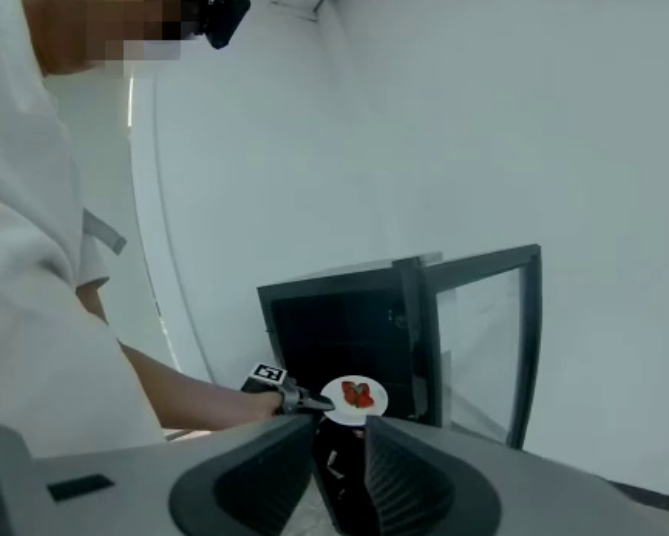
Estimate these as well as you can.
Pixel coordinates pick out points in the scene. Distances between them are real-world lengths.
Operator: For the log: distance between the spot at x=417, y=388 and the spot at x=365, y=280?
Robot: 20.0 cm
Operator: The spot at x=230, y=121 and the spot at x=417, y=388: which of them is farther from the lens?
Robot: The spot at x=230, y=121
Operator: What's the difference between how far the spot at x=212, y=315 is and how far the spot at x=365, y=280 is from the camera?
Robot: 48.4 cm
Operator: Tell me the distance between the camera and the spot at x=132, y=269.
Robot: 79.6 cm
